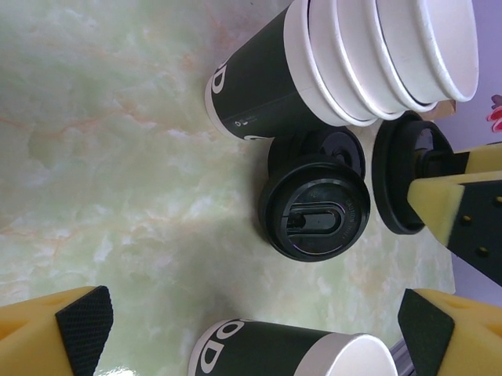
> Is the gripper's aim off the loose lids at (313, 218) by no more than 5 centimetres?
Nope
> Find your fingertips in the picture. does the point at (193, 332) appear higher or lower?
Lower
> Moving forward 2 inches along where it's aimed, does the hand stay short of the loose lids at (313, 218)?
Yep
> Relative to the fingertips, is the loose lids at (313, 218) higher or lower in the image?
Higher
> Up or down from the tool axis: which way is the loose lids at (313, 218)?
Down
